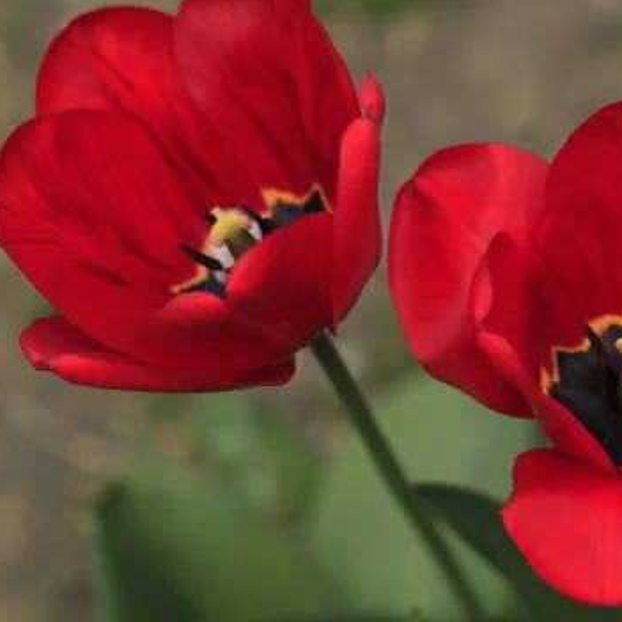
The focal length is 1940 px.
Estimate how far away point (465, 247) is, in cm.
33.1
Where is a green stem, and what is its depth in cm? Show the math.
Location: (394, 472)
Opposite edges: (316, 337), (479, 617)
Apparent size = sqrt((479 - 316)^2 + (617 - 337)^2) = 324 px
True size ≈ 6.3 cm
Depth = focal length * true size / apparent size = 1940 * 6.3 / 324 = 37.7 cm
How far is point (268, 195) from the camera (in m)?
0.375
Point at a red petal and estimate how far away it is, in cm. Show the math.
Location: (456, 254)
Opposite edges: (445, 381), (474, 144)
Apparent size = sqrt((474 - 445)^2 + (381 - 144)^2) = 239 px
True size ≈ 4.0 cm
Depth = focal length * true size / apparent size = 1940 * 4.0 / 239 = 32.5 cm
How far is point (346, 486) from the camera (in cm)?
52.9
